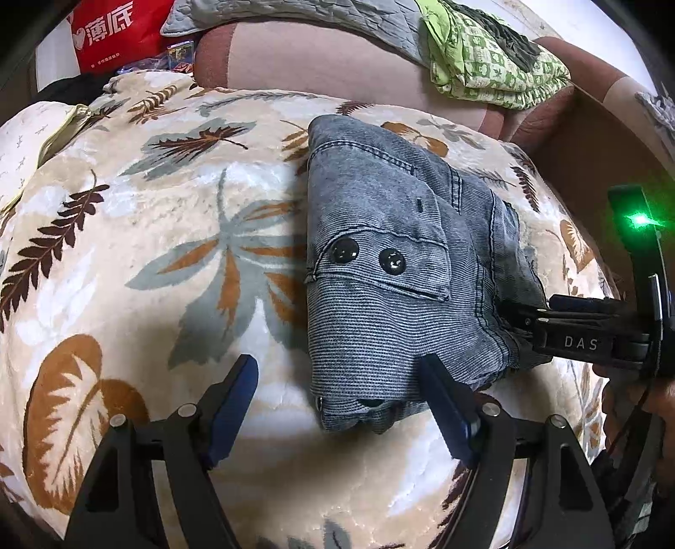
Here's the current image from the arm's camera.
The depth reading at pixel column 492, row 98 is 40.6 cm.
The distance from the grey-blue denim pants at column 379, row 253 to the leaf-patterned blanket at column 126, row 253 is 17.9 cm.
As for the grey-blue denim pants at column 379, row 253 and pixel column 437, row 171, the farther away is pixel column 437, row 171.
